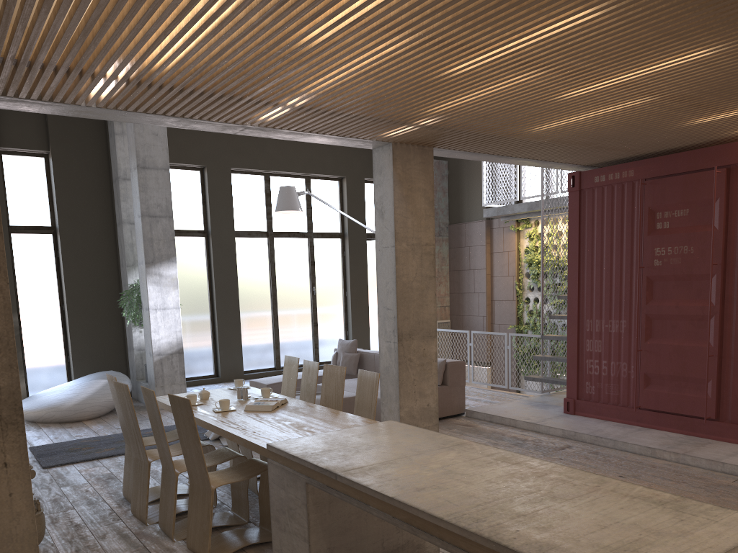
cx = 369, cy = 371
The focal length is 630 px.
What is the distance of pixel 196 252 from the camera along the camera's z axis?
12.5 metres

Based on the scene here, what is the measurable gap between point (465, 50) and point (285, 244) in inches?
401

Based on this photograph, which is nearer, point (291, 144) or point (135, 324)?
point (135, 324)

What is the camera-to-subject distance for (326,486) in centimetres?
348

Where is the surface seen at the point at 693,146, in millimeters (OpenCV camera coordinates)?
(3515, -2439, 6842)

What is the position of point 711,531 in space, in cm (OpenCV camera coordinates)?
(134, 62, 246)

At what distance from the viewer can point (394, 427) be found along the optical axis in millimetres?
4401

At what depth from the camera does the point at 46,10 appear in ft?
9.87

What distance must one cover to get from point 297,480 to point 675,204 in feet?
18.0

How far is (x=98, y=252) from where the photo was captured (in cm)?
1100

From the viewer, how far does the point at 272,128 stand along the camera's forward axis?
213 inches

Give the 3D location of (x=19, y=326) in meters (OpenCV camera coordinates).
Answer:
(-5.88, -0.76, 10.65)

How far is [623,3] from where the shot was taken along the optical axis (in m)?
3.17

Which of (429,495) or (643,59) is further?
(643,59)

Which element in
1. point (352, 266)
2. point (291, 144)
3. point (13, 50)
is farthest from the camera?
point (352, 266)

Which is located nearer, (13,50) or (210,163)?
(13,50)

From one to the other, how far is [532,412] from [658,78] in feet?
16.1

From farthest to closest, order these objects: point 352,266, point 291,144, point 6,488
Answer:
point 352,266
point 291,144
point 6,488

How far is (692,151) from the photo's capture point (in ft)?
21.9

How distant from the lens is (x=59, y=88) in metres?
4.22

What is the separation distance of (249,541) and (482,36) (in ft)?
12.1

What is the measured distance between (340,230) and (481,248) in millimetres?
3230

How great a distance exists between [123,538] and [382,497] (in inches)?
112
